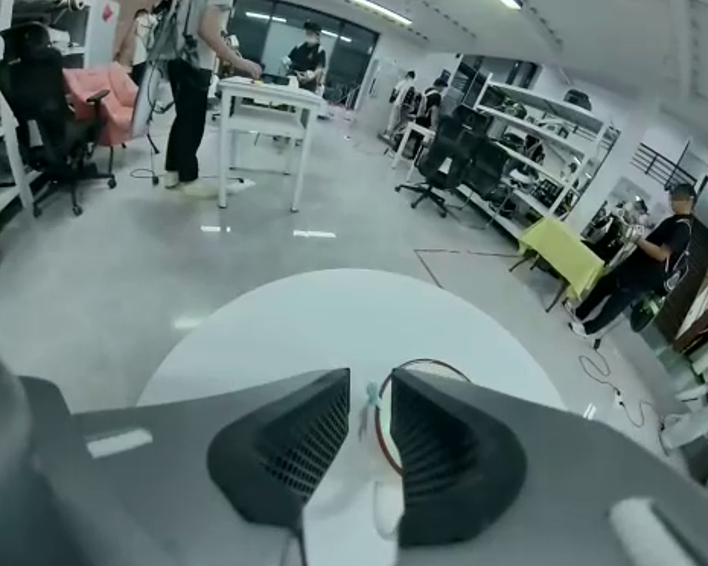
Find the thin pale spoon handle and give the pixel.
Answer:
(372, 394)

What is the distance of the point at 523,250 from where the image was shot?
75.50 inches

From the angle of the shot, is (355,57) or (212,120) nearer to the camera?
(212,120)

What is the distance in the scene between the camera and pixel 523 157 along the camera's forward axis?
2.262 m

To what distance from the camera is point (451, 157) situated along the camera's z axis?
1995 mm

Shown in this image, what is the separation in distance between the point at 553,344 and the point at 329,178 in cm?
258.7

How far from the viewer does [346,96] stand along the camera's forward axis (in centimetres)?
482.5

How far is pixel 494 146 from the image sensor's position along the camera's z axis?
1913 millimetres

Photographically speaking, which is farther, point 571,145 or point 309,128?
point 571,145

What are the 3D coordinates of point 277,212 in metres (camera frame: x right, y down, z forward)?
(-0.558, -0.505, 1.593)

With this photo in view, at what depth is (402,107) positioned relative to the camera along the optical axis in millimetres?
4292

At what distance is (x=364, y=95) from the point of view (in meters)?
4.595

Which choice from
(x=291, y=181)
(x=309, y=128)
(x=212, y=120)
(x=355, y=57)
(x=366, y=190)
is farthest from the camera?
(x=355, y=57)

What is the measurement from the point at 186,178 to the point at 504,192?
335.7 cm

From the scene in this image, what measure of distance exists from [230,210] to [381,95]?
5.202 m

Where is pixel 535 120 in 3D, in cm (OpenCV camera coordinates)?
(236.8, -210.8, 206.7)

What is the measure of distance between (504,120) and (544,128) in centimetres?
76.0

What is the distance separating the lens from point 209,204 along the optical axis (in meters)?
1.439
